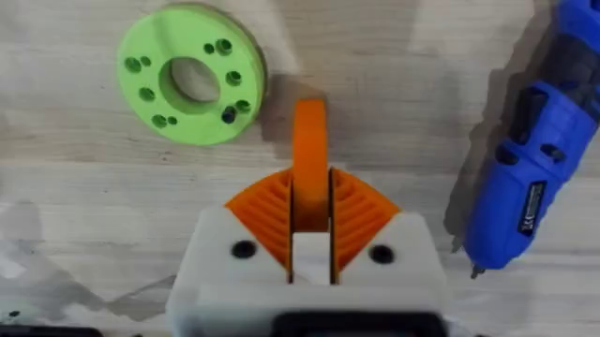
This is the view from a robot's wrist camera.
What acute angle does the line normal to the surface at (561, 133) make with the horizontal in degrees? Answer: 79
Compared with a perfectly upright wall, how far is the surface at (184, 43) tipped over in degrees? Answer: 88
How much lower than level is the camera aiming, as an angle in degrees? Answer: 55
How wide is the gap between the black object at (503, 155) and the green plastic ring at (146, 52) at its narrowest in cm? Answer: 16.0
